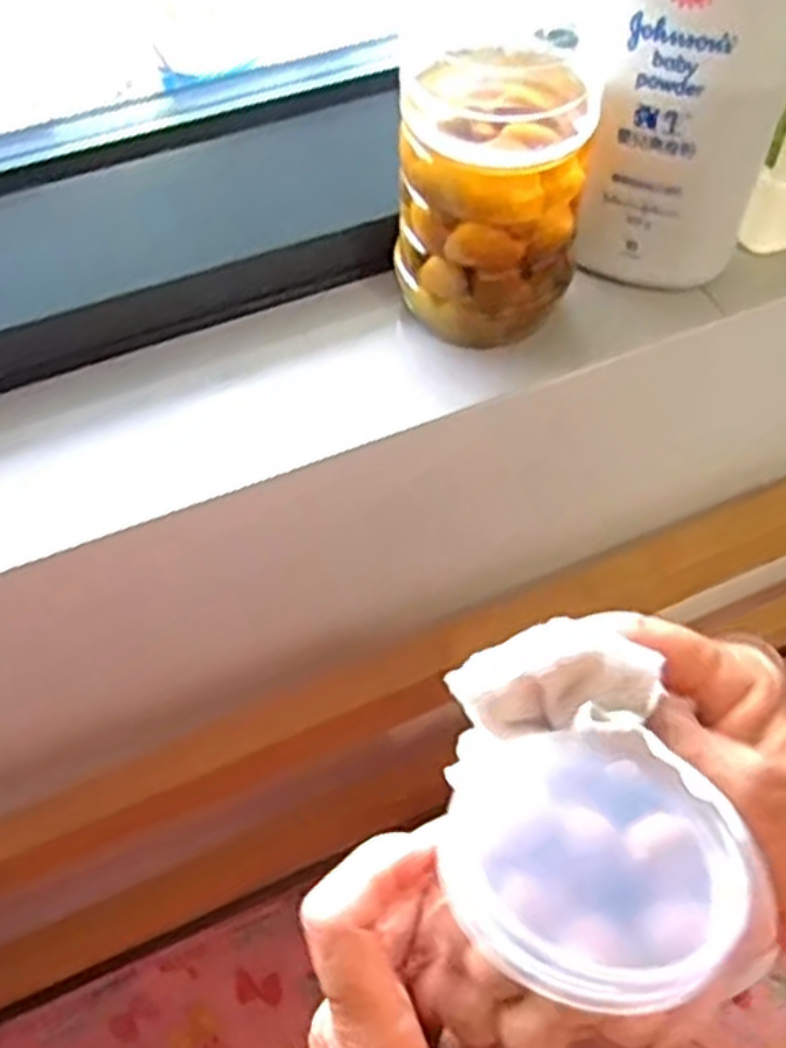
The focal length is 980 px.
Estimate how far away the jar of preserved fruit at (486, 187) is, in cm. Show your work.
Edge pixels: (501, 33), (492, 348)
Real size ~ 13.4 cm
Apparent size = sqrt((501 - 492)**2 + (348 - 33)**2) = 315 px
Depth = focal length * real size / apparent size = 980 * 13.4 / 315 = 41.7 cm
